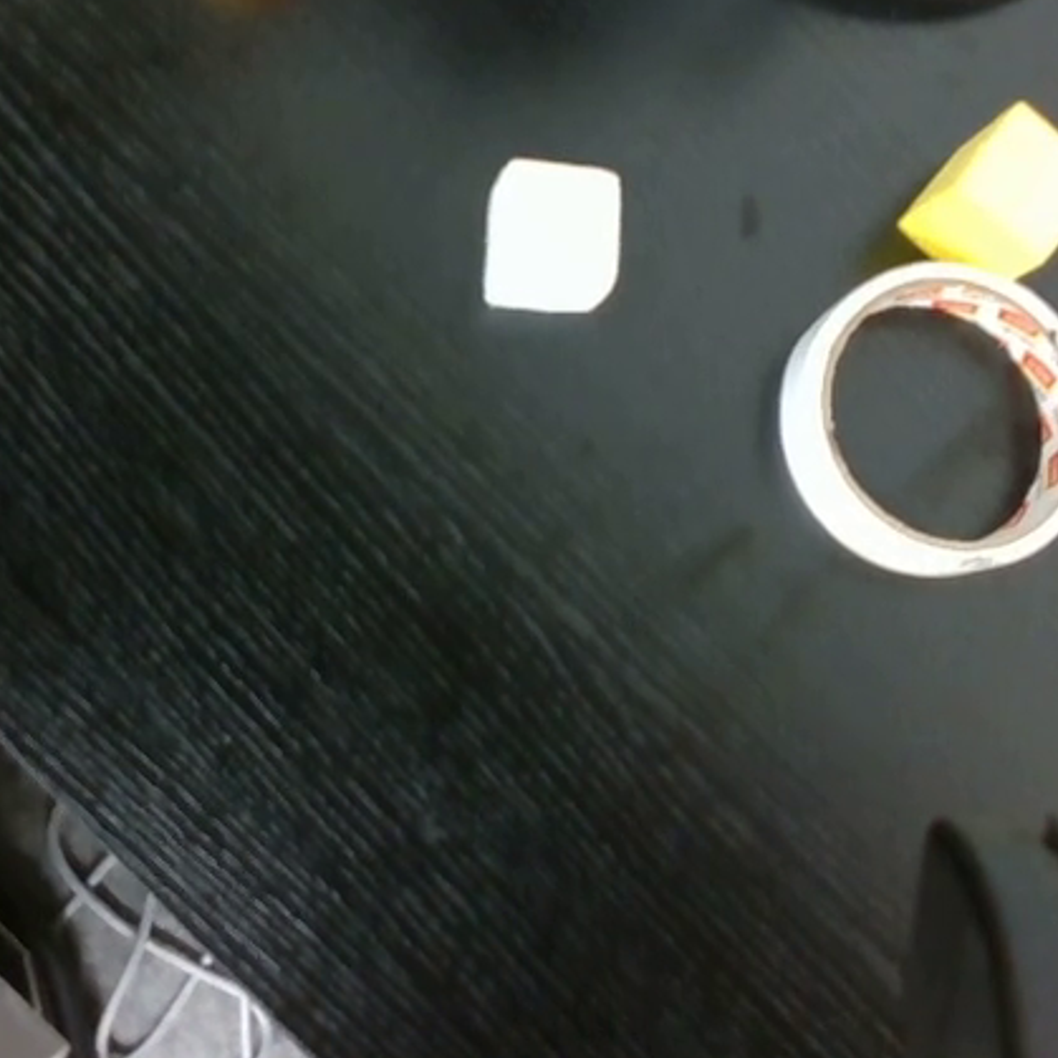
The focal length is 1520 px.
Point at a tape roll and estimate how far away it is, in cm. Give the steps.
Position in the image: (940, 415)
Edges: (941, 263), (941, 576)
Apparent size = 576 - 263 = 313 px
Actual size ≈ 9.3 cm
Distance from the camera = focal length * actual size / apparent size = 1520 * 9.3 / 313 = 45.2 cm
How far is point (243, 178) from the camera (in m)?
0.441
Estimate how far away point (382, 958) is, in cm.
41.6
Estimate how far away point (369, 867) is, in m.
0.419
